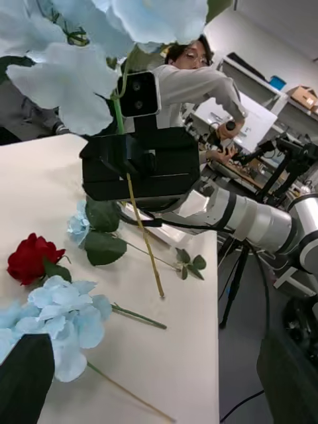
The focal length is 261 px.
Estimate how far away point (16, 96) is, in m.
3.284
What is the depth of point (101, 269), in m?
0.549
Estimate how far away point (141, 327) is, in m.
0.482
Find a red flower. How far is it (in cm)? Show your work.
Location: (30, 258)
Edge pixels: (18, 246), (44, 268)
Span in the image = √((44 − 18)² + (268 − 246)²) = 34 px
Real span ≈ 5.7 cm
Depth = focal length × real span ÷ span in the image = 261 × 5.7 ÷ 34 = 43.8 cm
